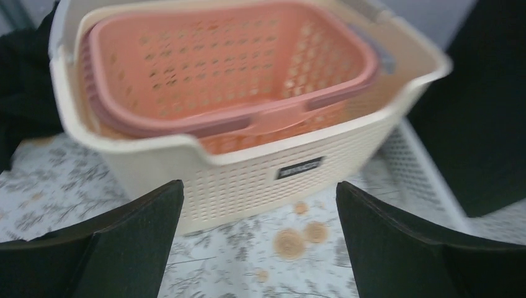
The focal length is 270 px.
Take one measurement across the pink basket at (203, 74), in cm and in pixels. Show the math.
True span ≈ 28.7 cm
Edges: (86, 84), (377, 58)
Span in pixels = √((377 − 86)² + (84 − 58)²) = 292 px
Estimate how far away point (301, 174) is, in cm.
30.3
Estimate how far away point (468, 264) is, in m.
0.055
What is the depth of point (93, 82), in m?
0.223
